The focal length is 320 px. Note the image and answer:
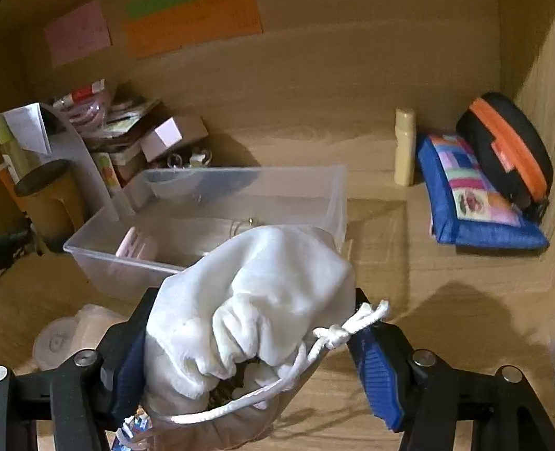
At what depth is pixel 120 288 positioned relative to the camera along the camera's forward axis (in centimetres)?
29.5

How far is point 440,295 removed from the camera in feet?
0.87

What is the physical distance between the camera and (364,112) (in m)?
0.41

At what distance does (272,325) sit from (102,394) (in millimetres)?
49

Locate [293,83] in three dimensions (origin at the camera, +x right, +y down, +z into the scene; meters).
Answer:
(0.024, -0.189, 0.402)

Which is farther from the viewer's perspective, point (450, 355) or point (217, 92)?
point (217, 92)

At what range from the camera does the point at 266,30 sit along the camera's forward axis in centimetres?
36.1

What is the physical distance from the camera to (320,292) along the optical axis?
9.4cm

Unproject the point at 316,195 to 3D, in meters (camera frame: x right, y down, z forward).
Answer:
(0.042, -0.032, 0.343)

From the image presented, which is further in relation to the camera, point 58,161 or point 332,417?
point 58,161

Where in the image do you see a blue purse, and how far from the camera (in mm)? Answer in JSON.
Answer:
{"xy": [474, 202], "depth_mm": 266}

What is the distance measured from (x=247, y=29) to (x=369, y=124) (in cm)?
20.9

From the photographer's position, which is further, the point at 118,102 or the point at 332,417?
the point at 118,102

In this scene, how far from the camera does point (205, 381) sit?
80 mm

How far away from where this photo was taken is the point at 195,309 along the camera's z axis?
0.279 ft

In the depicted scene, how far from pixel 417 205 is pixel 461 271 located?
11.6 cm

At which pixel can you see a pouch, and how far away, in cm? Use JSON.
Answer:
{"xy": [252, 311], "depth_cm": 8.4}

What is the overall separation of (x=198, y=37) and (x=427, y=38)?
0.999 ft

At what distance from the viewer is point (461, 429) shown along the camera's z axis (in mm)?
164
